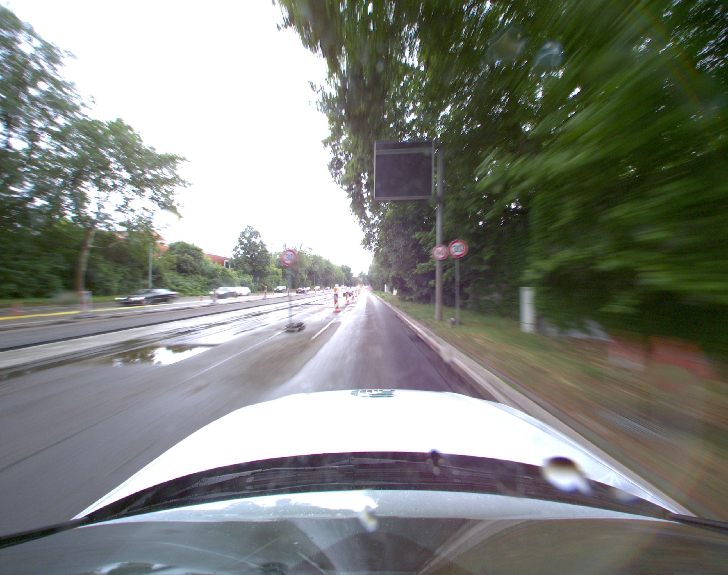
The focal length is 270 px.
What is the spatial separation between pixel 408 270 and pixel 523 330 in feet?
38.4

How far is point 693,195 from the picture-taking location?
13.6 feet

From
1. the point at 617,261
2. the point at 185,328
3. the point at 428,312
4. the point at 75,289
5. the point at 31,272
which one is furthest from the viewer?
the point at 75,289

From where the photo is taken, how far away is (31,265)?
1948cm

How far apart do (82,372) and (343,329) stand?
676cm

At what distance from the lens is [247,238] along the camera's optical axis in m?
58.8

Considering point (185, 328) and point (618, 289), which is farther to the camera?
point (185, 328)

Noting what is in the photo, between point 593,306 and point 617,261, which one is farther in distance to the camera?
point 593,306

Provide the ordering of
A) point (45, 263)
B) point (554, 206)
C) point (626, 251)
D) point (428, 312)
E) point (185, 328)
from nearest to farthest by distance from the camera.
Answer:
1. point (626, 251)
2. point (554, 206)
3. point (185, 328)
4. point (428, 312)
5. point (45, 263)

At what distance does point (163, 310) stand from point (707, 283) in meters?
21.3

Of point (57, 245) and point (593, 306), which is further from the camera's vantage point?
point (57, 245)

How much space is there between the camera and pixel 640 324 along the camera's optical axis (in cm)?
662

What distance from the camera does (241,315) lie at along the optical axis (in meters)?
15.5

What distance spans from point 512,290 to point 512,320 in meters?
1.36

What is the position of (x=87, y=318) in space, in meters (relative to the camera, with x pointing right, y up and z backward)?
(-13.20, -1.53, -12.76)

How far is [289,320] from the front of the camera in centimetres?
1308

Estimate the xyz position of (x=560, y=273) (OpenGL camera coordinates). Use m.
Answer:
(5.39, 0.35, -7.66)

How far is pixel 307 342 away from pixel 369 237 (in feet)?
81.0

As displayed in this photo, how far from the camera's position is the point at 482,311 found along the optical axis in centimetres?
1244

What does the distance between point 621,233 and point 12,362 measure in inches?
518

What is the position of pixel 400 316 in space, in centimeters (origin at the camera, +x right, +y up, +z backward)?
(169, -164, -1467)

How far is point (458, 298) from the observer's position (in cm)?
1732

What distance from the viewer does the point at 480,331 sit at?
7945 mm
